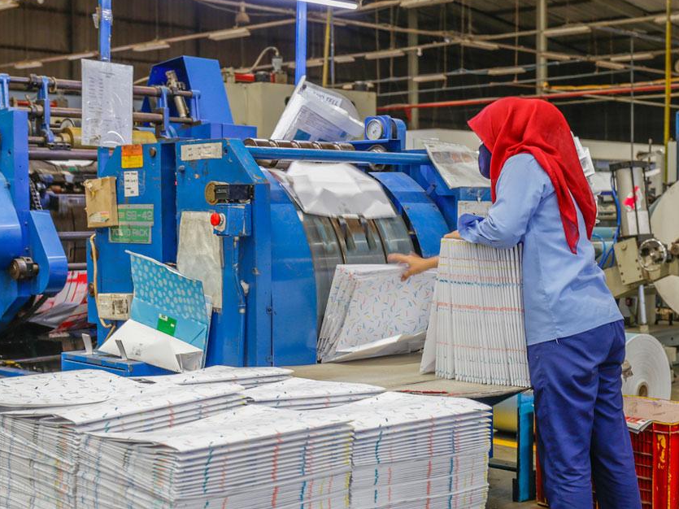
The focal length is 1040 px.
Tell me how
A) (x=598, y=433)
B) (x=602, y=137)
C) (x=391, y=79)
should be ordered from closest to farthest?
(x=598, y=433), (x=391, y=79), (x=602, y=137)

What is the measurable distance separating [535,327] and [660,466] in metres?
1.46

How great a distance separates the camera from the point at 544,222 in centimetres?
385

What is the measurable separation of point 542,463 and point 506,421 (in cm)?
132

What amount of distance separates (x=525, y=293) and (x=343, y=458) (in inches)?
54.2

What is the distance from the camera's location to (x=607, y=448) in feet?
13.1

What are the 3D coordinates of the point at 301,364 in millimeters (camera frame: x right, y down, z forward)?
(-171, 499, 4708)

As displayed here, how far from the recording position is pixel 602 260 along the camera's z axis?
7339mm

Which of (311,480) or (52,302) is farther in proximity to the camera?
(52,302)

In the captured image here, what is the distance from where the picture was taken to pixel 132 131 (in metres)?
6.79

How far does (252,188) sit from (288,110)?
1480mm

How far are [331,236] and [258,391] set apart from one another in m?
1.76

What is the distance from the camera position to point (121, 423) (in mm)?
2820

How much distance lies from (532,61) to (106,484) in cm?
2888

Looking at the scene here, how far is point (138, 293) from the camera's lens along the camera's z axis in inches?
195

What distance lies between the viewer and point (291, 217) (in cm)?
471

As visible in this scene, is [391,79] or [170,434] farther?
[391,79]

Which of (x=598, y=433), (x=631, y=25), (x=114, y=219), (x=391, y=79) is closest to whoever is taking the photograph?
(x=598, y=433)

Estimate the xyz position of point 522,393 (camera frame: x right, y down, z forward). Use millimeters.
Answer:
(787, 596, 4413)

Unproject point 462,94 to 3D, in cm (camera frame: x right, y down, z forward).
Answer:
(375, -487, 3172)

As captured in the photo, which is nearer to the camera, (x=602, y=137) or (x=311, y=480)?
(x=311, y=480)

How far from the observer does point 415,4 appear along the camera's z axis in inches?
700

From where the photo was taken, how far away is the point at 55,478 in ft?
9.37
